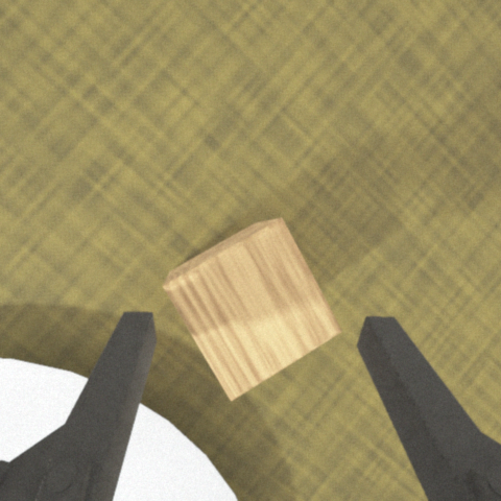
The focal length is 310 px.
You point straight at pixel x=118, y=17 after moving 2 inches to the left and 3 inches up.
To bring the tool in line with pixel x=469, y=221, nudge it right.
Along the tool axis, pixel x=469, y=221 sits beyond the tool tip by 3 inches.
